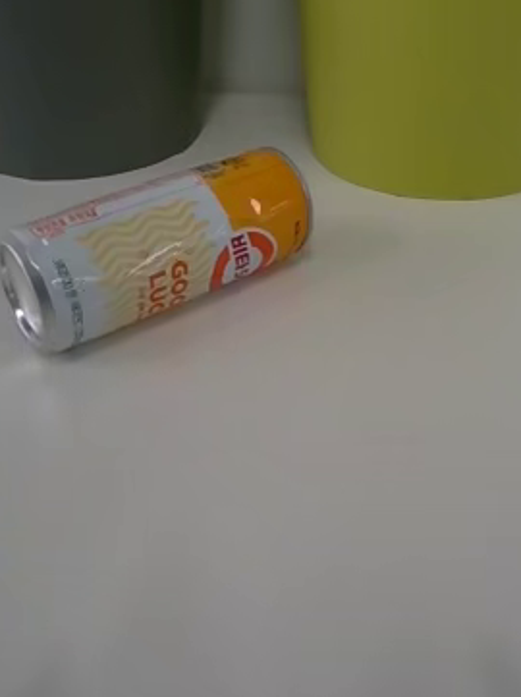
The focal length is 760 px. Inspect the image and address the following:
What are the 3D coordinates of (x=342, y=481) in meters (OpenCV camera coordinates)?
(0.027, 0.043, 0.251)

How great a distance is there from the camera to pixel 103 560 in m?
0.228

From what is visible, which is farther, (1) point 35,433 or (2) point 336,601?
(1) point 35,433

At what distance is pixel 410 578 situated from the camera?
220 millimetres

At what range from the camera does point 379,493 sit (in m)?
0.247

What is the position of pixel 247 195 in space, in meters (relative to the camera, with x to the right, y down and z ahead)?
(-0.005, -0.066, 0.323)

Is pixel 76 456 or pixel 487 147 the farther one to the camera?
pixel 487 147

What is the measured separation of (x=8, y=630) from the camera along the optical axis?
0.692 feet

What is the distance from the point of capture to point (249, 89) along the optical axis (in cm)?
56.7

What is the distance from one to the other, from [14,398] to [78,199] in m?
0.177

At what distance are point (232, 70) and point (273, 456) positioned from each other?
1.277 ft

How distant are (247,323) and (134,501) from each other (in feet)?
0.346

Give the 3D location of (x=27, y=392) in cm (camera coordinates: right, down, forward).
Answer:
(-8.9, 1.7, 29.2)

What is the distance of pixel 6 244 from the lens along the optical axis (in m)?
0.289

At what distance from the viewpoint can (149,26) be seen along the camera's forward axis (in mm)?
417

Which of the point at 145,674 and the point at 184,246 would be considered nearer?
the point at 145,674

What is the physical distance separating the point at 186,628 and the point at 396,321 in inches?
6.47

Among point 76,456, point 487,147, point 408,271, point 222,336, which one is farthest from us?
point 487,147

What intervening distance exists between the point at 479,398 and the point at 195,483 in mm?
110

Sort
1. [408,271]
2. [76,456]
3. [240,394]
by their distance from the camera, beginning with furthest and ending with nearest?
[408,271] → [240,394] → [76,456]

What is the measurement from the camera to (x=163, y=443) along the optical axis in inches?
10.54

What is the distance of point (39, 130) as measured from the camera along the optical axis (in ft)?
1.418

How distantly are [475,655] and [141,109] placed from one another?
354 mm
